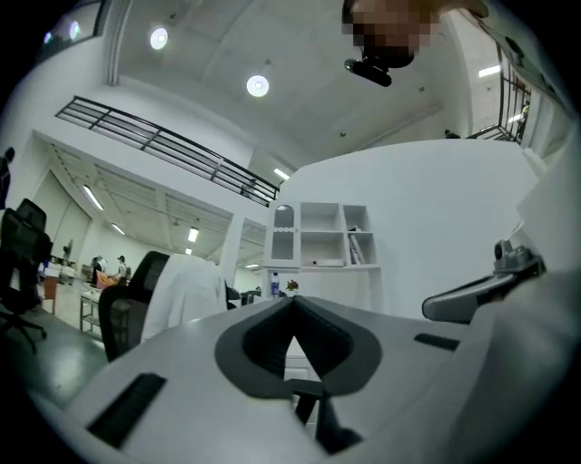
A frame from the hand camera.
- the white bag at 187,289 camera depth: 0.331 metres
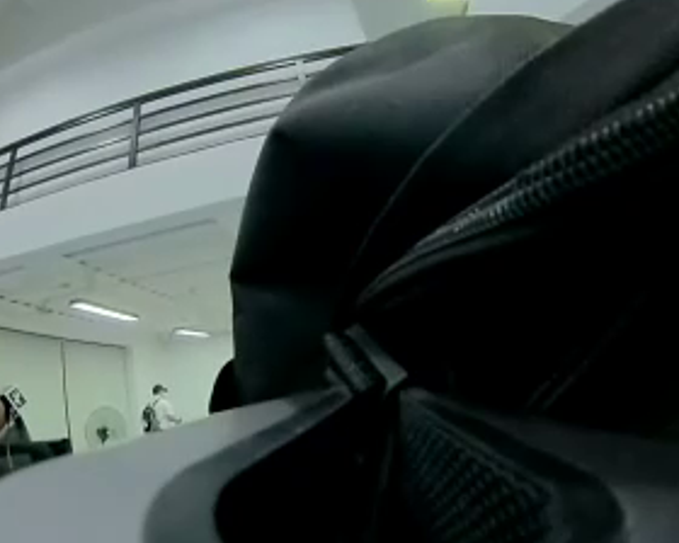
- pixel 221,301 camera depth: 4.770 metres
